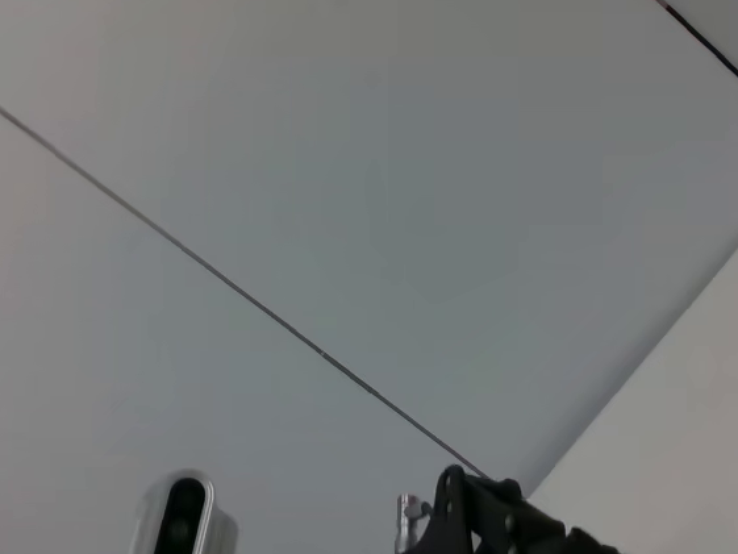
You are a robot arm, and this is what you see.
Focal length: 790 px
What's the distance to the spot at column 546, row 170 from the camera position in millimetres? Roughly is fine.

approx. 691 millimetres

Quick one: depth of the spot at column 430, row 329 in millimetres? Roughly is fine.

approx. 700 millimetres

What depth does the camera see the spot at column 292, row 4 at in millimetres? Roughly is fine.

approx. 638 millimetres

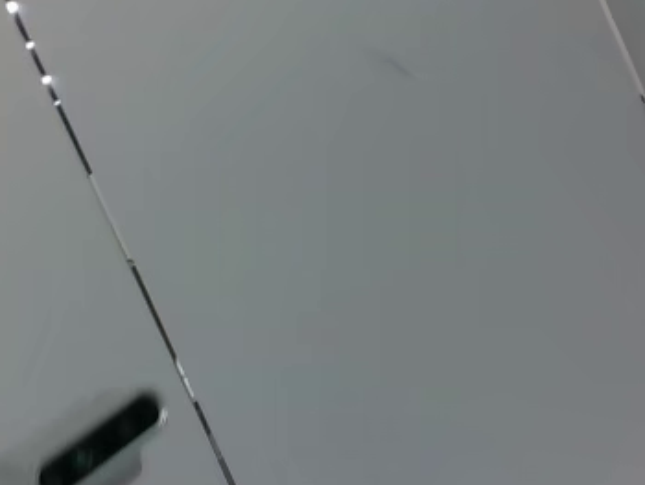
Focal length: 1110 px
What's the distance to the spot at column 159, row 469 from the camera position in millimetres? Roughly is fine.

approx. 817 millimetres

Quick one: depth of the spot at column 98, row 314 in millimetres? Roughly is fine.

approx. 806 millimetres

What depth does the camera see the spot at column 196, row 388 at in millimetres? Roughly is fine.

approx. 818 millimetres

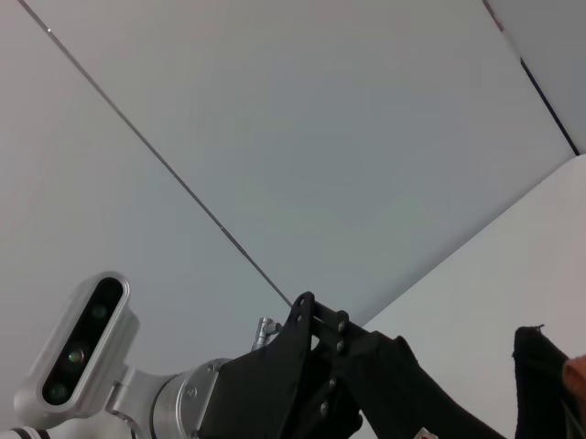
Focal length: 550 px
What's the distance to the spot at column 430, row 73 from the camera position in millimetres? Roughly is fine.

approx. 674 millimetres

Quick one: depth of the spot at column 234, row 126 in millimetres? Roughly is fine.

approx. 647 millimetres

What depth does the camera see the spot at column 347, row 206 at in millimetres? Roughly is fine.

approx. 700 millimetres

